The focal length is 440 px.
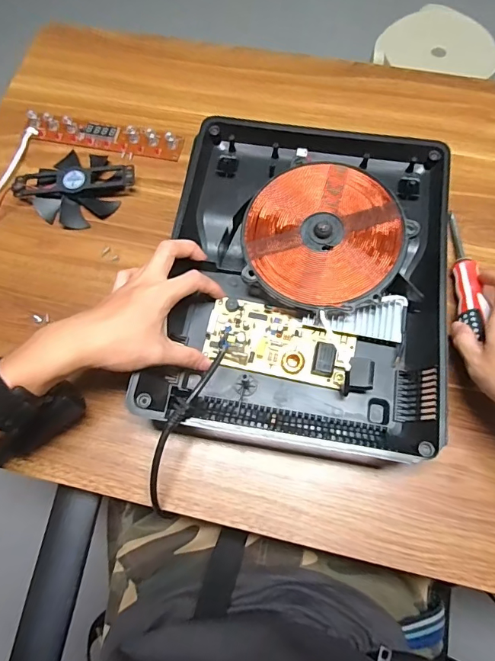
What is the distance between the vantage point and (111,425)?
0.43m

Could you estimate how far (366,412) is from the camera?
416 mm

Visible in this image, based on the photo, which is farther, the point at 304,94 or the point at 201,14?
the point at 201,14

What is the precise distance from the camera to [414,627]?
50.2 centimetres

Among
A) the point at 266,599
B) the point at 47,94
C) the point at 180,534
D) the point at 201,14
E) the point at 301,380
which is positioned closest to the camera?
the point at 301,380

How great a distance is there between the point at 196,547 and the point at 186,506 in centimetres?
14.5

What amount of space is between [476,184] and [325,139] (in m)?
0.19

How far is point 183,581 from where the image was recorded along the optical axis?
0.50m

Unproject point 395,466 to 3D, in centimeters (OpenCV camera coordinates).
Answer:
(13.8, 12.7, 41.2)

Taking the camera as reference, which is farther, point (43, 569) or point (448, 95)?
point (448, 95)

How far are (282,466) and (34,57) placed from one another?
63.0 centimetres

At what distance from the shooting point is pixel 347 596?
0.49 metres

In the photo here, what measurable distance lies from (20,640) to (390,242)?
0.55 m

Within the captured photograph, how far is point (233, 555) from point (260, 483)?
129 millimetres

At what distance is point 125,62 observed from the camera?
609 mm

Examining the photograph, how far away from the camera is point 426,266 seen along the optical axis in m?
0.46

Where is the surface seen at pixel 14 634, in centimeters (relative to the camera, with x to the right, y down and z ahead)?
(-24.0, 31.4, 45.2)

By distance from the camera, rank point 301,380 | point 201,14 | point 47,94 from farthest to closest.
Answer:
1. point 201,14
2. point 47,94
3. point 301,380

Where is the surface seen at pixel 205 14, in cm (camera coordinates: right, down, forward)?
(-20.1, -150.1, 206.5)

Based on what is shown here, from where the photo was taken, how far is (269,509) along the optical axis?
40.6cm

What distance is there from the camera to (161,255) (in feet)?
1.35

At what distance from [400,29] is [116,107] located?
75.3 centimetres

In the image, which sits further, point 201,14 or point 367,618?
point 201,14
